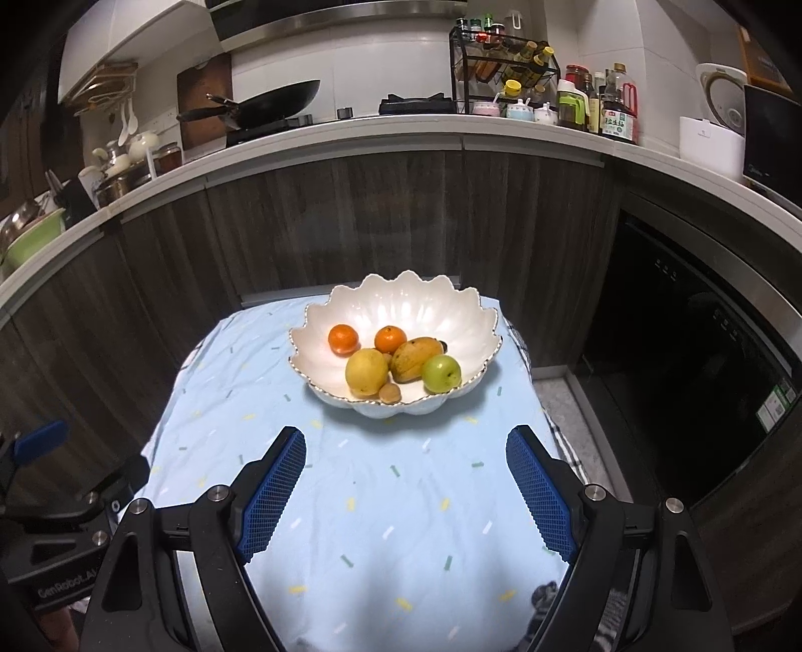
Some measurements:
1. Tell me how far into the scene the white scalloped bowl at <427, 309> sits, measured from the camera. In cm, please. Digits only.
49.8
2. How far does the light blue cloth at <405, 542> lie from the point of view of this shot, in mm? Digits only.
247
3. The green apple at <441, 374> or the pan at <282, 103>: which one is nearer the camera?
green apple
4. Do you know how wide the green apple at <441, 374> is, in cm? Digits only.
4.7
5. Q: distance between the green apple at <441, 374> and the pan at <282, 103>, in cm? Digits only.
83.9
